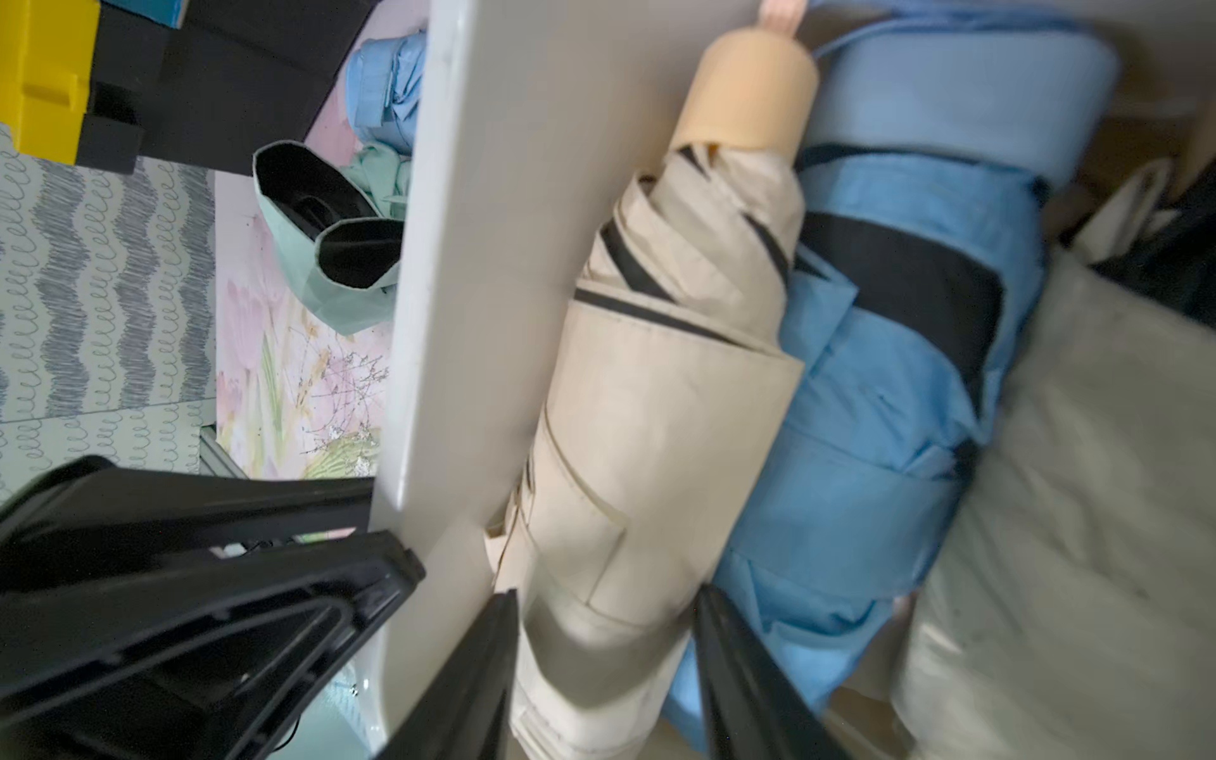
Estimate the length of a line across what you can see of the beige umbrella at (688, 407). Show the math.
Actual size ≈ 4.9 cm
Endpoints: (557, 363), (774, 436)
Size in pixels = √((774 − 557)² + (436 − 363)²) = 229 px
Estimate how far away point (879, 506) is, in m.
0.09
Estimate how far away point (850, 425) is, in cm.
9.0
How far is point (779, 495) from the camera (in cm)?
9.6
